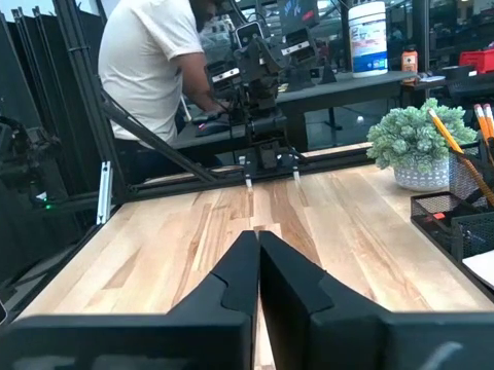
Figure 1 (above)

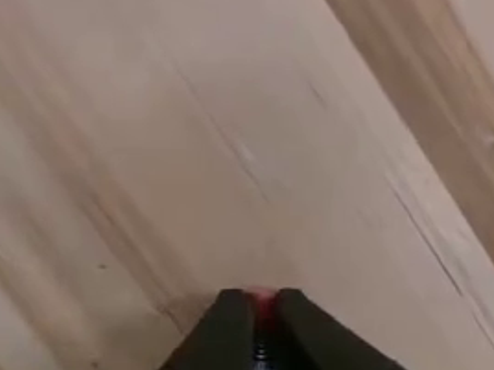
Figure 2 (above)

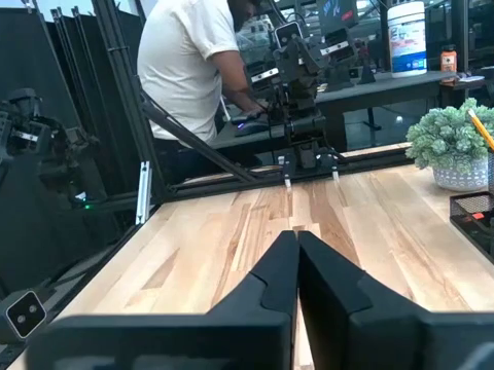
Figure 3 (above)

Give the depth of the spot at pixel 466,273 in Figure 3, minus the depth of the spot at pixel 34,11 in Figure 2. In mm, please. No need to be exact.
245
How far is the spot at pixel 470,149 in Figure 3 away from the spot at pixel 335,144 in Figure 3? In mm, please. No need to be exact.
587
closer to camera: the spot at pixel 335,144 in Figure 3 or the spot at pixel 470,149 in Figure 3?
spot at pixel 470,149 in Figure 3
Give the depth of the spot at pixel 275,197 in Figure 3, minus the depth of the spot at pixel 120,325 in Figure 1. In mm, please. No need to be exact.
650
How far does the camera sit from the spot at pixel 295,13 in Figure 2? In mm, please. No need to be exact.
102
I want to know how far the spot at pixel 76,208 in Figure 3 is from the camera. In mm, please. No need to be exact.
854
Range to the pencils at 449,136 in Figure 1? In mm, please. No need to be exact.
465
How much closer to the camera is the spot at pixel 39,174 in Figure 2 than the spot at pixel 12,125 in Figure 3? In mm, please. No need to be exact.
568
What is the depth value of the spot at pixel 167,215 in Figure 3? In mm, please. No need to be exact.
721
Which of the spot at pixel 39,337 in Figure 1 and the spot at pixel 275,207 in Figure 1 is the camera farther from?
spot at pixel 275,207 in Figure 1
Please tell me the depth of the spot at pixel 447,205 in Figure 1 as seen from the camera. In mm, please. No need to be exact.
469
